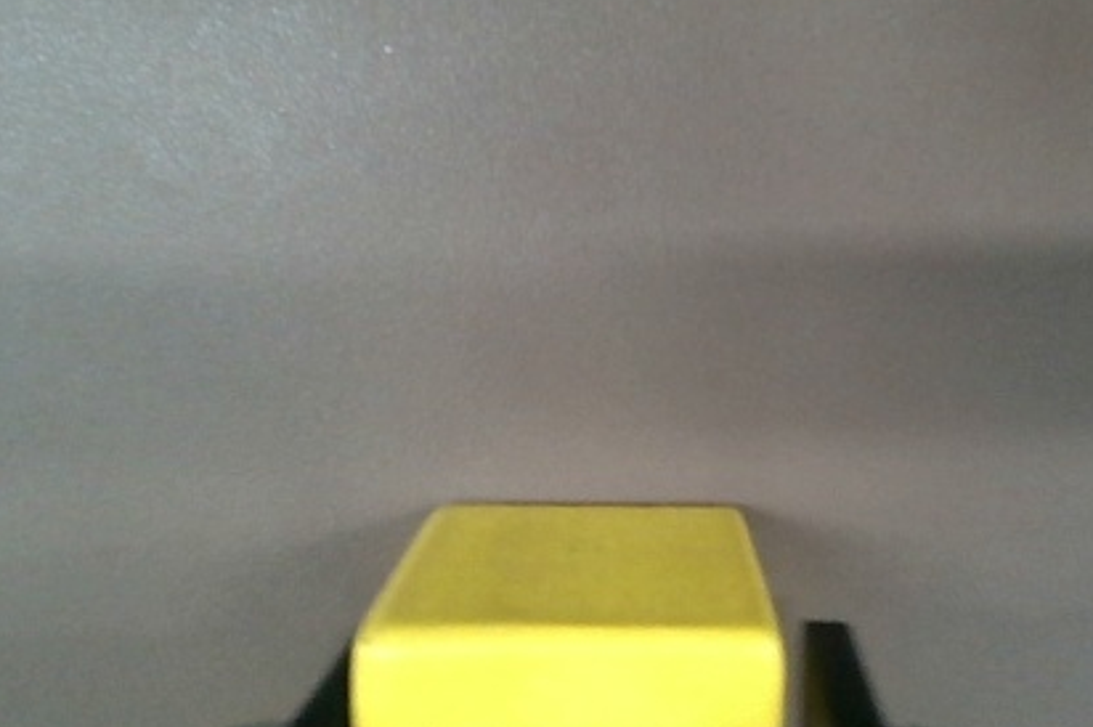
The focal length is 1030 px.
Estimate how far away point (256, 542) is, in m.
0.163
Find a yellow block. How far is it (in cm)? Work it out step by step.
Location: (566, 667)
Opposite edges: (354, 719), (781, 719)
Apparent size = 781 − 354 = 427 px
Real size ≈ 5.0 cm
Distance = focal length × real size / apparent size = 1030 × 5.0 / 427 = 12.1 cm
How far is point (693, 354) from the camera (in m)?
0.162
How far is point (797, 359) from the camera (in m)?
0.163
